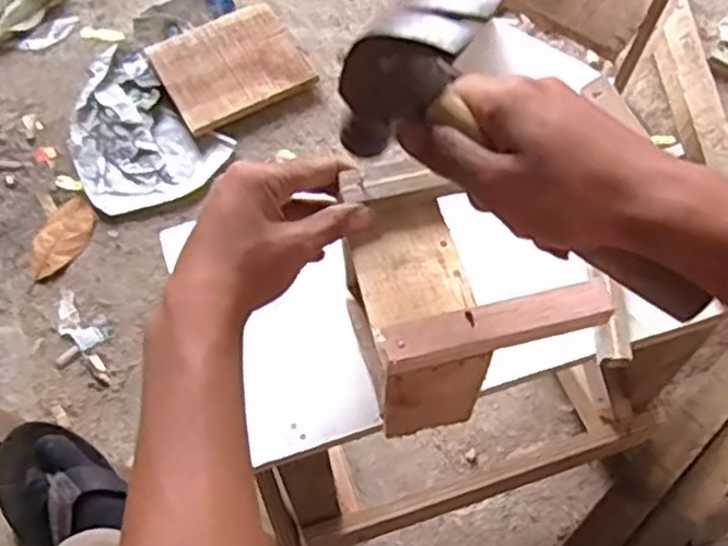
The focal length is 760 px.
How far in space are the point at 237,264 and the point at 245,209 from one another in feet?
0.11

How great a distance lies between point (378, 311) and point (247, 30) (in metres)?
0.70

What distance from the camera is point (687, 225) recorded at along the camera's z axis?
0.33m

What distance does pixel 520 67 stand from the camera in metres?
1.08

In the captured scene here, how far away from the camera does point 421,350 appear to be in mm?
422

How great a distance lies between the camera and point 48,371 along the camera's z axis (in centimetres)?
84.9

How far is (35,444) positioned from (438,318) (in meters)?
0.49

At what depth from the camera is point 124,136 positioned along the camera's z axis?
99.2 centimetres

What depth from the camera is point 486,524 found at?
0.77 m

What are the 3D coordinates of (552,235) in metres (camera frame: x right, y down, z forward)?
(0.087, -0.015, 0.352)

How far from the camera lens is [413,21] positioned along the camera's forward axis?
0.35m

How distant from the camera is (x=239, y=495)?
0.35m

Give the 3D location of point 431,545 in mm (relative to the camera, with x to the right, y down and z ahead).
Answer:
(70, 284, 755)

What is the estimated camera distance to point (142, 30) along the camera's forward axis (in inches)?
41.73

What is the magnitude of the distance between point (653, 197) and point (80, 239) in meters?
0.77

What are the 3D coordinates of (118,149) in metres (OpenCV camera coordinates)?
(-0.306, -0.148, 0.985)
